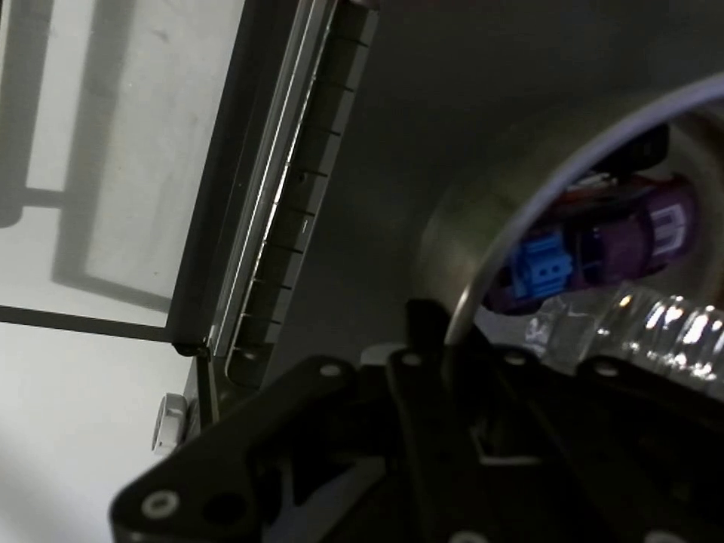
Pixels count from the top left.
[request] How far does the point at (479, 268) lie from the point of view of this shot?
[reply] Around 0.139 meters
[request] How far away from the viewer does the point at (202, 23) sit?
[reply] Around 0.357 meters
[request] Give me the depth of the point at (491, 52).
[reply] Around 0.194 meters
[request] distance the point at (517, 200) and the point at (557, 224)
[reply] Around 0.037 meters
[request] The point at (517, 200): more than 0.07 meters from the lens or not? Yes or no?
[reply] Yes
[request] distance camera the point at (557, 224)
[reply] Around 0.169 meters
[request] Depth reading at the point at (263, 58)?
[reply] Around 0.345 meters
[request] The point at (268, 289) is how far from the camera?
[reply] Around 0.361 meters
